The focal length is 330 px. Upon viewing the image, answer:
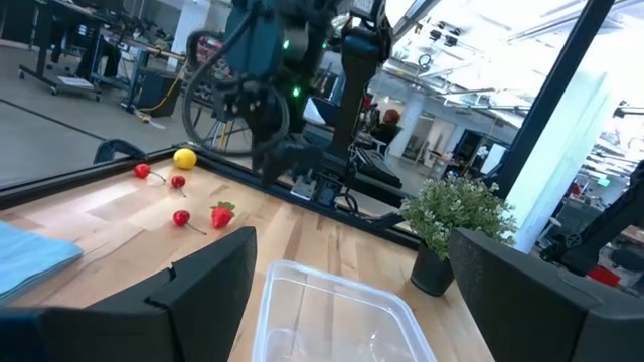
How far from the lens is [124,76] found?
3.690m

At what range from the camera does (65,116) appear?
2737mm

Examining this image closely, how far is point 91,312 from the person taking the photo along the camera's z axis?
1.59 inches

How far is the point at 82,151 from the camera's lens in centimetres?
230.9

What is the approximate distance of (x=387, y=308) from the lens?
0.387 metres

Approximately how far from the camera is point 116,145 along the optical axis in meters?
0.609

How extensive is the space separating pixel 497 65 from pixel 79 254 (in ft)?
16.076

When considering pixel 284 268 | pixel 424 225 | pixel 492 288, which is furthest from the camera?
pixel 424 225

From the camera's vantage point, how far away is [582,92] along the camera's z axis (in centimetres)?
297.4

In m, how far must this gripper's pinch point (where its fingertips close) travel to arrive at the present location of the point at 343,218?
0.654

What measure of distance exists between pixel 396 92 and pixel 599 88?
2253 mm

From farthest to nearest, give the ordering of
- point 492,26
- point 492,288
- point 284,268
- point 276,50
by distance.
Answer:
point 492,26 → point 284,268 → point 276,50 → point 492,288

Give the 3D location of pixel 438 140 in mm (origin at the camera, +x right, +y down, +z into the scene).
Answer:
(1583, -614, 4548)

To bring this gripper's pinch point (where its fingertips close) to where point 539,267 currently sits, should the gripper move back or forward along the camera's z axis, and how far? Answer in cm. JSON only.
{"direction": "back", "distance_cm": 3.4}

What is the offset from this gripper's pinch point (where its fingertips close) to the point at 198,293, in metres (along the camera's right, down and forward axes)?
(-0.036, 0.003, -0.043)

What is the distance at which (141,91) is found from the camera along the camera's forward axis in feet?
11.569

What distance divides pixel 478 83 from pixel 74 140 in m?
4.504

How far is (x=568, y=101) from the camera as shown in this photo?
9.915ft

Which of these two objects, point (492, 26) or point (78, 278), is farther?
point (492, 26)

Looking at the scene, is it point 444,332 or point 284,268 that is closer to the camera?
point 284,268

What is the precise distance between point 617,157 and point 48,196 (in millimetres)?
4926

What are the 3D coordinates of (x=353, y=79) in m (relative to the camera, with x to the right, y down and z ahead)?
(0.055, -0.198, 0.619)

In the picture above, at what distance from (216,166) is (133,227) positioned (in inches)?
13.77

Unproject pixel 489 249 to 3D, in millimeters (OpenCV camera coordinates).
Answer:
(44, 18, 86)

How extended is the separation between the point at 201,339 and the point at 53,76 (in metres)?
4.295

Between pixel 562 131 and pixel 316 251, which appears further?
pixel 562 131

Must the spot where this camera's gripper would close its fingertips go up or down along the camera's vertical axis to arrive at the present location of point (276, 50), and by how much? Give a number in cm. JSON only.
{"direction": "up", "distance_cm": 14.0}
